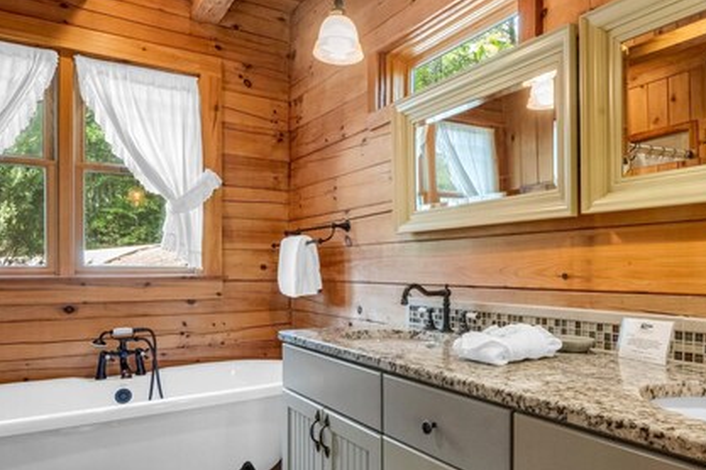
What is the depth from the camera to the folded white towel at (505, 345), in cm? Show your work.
Edge pixels: (451, 352), (560, 339)
Actual size across the view ≈ 28.8 cm
Apparent size = √((560 − 451)² + (352 − 339)²) = 110 px
Focal length ≈ 540 px
Depth = focal length × actual size / apparent size = 540 × 28.8 / 110 = 141.4 cm
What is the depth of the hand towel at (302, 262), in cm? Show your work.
Edge pixels: (299, 234), (299, 297)
Actual size across the view ≈ 34.5 cm
Apparent size = 297 − 234 = 63 px
Depth = focal length × actual size / apparent size = 540 × 34.5 / 63 = 295.7 cm
